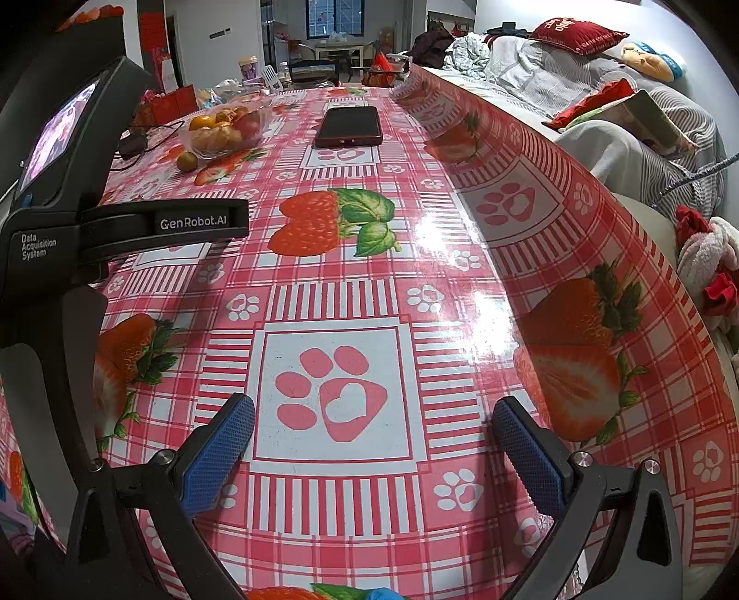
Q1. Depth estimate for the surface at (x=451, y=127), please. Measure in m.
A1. 0.272m.

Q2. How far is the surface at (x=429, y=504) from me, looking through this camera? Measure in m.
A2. 0.088m.

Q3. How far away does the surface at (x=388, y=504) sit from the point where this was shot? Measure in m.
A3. 0.088m.

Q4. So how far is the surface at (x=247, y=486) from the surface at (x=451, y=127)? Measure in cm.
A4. 36.9cm.

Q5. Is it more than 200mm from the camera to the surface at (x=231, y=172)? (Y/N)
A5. Y.

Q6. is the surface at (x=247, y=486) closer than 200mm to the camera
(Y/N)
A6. Y.

